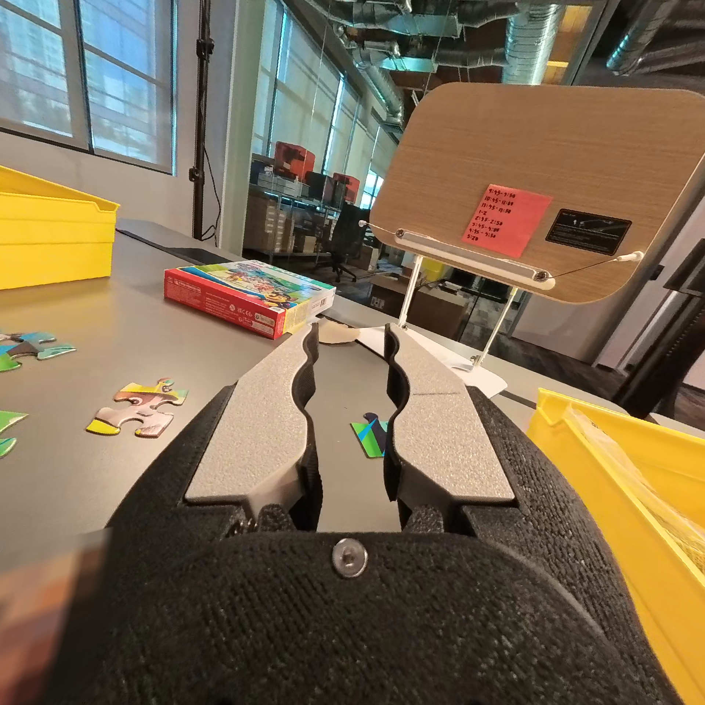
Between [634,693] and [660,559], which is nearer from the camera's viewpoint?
[634,693]

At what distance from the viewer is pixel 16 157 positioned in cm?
204.6

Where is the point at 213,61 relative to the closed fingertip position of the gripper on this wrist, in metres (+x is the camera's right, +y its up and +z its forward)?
(-1.295, 2.689, 2.597)

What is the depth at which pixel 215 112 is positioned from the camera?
2886 millimetres

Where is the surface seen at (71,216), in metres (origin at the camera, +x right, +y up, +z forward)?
(-0.335, 0.163, 0.352)

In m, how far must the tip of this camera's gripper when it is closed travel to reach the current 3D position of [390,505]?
0.14

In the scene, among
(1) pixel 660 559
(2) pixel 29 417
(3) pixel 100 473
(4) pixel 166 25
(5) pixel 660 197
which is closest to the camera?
(1) pixel 660 559

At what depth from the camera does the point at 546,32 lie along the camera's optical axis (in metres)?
2.78

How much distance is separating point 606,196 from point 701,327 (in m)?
2.63

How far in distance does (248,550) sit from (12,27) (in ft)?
11.59

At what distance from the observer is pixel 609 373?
11.022ft

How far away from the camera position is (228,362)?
0.32m

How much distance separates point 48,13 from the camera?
6.531 ft

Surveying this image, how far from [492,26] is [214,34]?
274.1 cm

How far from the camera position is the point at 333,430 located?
0.26 m

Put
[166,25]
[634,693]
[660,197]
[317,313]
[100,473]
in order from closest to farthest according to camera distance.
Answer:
[634,693]
[100,473]
[660,197]
[317,313]
[166,25]

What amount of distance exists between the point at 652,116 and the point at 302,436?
0.49 m

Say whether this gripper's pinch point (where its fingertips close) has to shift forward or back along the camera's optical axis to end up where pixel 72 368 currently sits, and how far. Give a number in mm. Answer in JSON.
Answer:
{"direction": "forward", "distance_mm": 94}

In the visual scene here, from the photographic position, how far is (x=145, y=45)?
8.177 ft

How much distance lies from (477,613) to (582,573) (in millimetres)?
23

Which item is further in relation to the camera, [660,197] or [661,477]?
[660,197]

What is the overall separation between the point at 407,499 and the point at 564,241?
0.40 meters

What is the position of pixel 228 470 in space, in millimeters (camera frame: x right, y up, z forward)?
(-29, -27, 69)

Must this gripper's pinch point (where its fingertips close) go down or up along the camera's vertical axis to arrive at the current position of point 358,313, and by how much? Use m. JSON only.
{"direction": "up", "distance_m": 0.064}

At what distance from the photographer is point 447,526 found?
67 millimetres

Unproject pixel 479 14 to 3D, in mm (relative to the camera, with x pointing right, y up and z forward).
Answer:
(1132, 3015, 2639)
